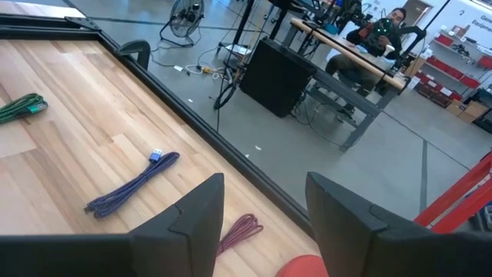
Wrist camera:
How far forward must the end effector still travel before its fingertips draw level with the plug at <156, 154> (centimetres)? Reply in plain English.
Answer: Along where the gripper points, the separation between its tips and the plug at <156, 154> is 29.7 cm.
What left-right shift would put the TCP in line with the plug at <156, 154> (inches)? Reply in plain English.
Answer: Seen from the wrist camera, the plug at <156, 154> is offset from the fingertips by 6.3 in left.
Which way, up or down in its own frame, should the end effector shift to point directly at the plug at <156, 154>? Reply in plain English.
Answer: In gripper coordinates, the vertical direction toward the plug at <156, 154> is down.
